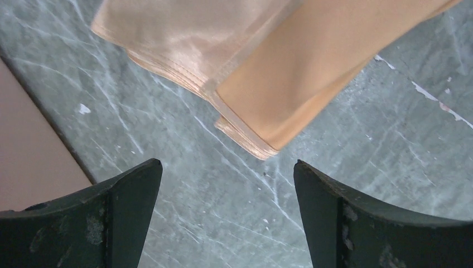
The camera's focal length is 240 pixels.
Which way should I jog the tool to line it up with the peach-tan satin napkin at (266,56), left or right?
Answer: right
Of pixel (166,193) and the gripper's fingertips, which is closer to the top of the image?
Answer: the gripper's fingertips
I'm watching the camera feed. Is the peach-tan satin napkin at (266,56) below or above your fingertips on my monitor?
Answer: above
